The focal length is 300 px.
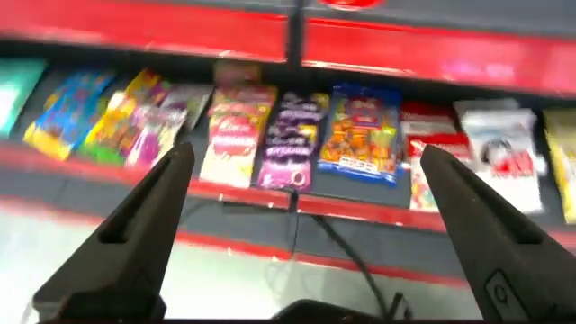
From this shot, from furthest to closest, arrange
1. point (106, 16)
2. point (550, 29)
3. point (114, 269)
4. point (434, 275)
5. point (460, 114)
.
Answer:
point (434, 275) > point (460, 114) > point (106, 16) > point (550, 29) > point (114, 269)

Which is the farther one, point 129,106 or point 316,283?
point 316,283

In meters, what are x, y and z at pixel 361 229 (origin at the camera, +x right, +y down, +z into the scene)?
(0.247, 0.200, 0.964)

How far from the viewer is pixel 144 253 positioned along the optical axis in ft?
0.265

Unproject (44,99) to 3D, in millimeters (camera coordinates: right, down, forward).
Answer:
(-605, -175, 737)

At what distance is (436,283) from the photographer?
0.955 metres

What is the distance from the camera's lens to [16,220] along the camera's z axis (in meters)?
1.047

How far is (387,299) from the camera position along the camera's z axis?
0.956 m

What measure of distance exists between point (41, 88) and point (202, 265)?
678 millimetres

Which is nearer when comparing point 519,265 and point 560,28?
point 519,265

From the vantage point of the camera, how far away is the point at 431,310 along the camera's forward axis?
3.099ft

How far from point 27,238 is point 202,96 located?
0.861 m

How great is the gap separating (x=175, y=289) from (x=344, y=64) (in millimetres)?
952

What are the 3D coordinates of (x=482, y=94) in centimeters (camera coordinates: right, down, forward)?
(45.1, -17.0, 66.7)

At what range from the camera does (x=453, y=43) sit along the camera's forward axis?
23.3 centimetres

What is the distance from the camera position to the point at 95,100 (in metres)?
0.724

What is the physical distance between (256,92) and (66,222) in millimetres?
872

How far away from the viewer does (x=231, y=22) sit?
25.7 cm

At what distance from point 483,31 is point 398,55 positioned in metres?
0.064

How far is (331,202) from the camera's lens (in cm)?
60.3

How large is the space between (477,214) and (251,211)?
92.4cm

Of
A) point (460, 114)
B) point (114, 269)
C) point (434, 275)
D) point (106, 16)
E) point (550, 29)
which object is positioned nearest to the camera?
point (114, 269)

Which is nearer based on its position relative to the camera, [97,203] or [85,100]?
[85,100]
